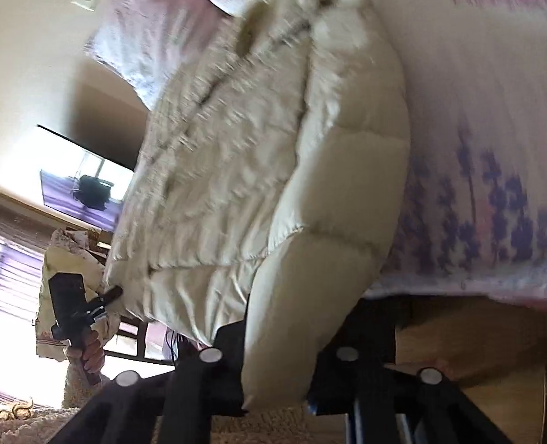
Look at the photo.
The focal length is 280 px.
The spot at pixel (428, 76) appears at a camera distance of 0.118 metres.
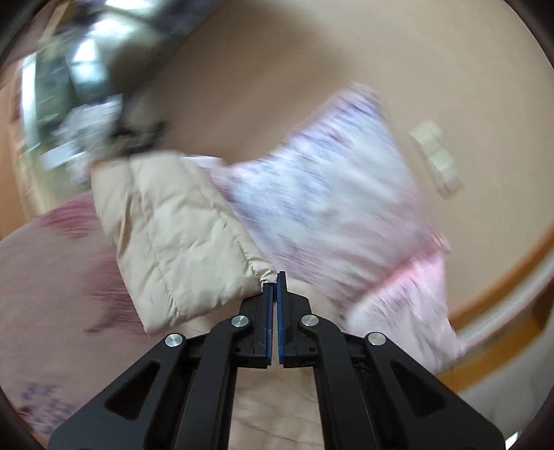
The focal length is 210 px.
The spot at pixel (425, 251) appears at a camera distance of 0.463 metres.
